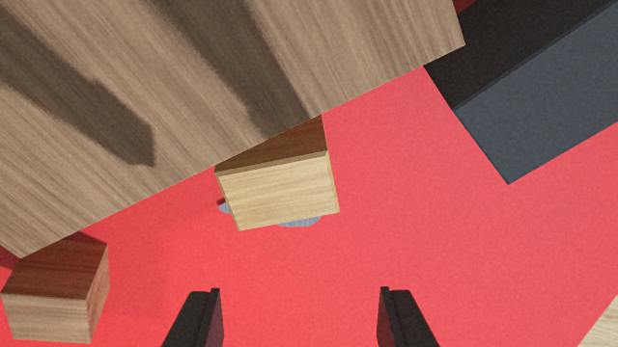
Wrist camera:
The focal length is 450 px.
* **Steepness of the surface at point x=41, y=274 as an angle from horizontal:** 90°
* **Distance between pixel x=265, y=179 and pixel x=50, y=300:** 11.7 cm
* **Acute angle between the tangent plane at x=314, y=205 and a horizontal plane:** 0°
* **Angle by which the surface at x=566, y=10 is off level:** 90°
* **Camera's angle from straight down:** 38°
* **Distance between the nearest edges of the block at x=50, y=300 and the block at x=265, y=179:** 8.2 cm
